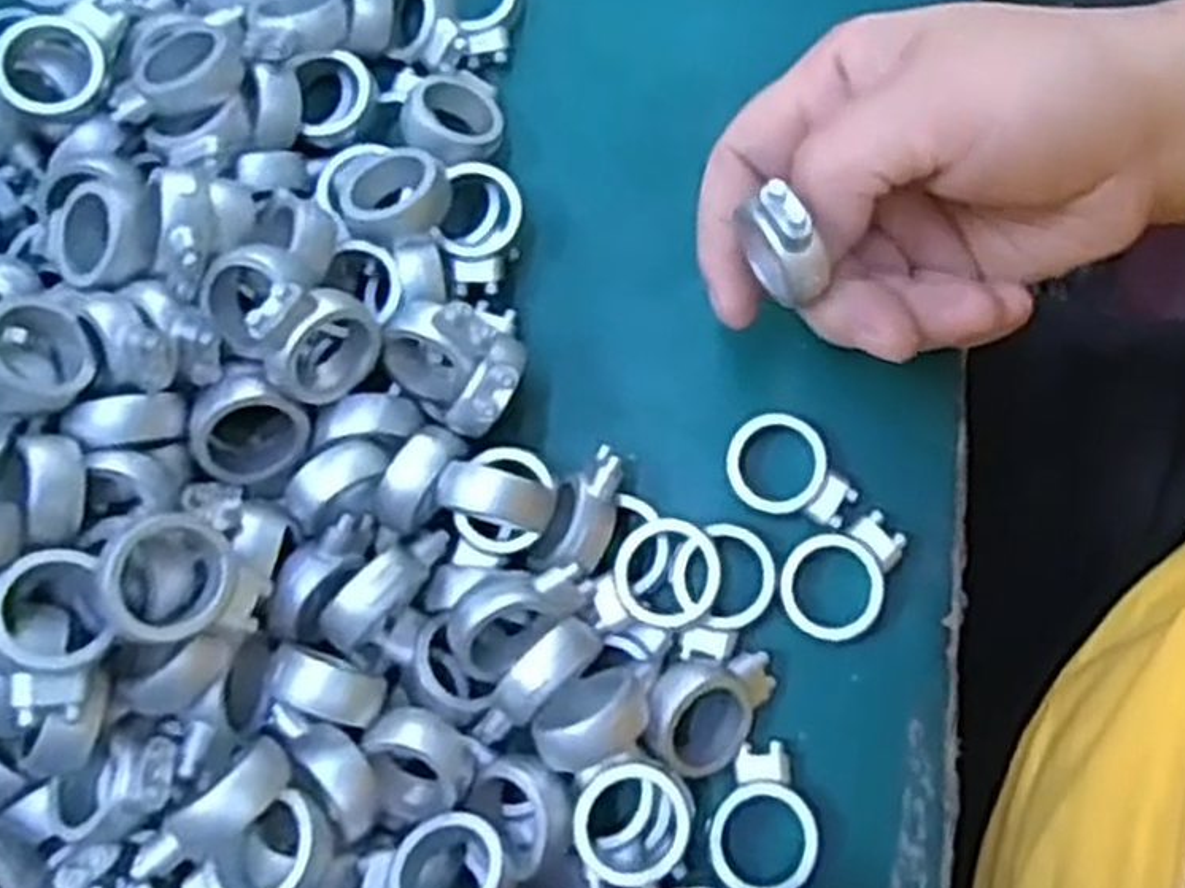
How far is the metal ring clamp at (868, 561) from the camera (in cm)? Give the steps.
Opposite edges: (861, 518), (860, 637)
True size ≈ 3.0 cm
Apparent size = sqrt((861 - 860)^2 + (637 - 518)^2) = 119 px
Focal length ≈ 1240 px
Depth = focal length * true size / apparent size = 1240 * 3.0 / 119 = 31.3 cm
